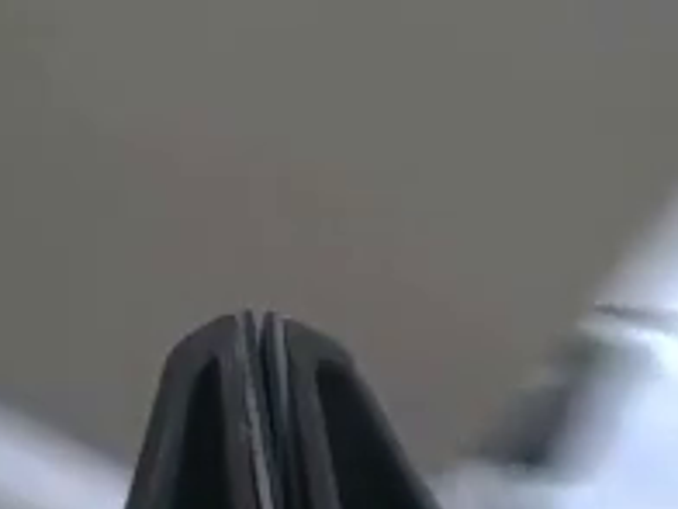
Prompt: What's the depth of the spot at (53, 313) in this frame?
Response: 71.7 cm.

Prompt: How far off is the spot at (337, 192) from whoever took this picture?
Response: 60.2 cm.

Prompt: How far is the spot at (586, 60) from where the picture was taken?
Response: 52.3 cm.

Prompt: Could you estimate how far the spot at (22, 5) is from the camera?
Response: 58.1 cm.

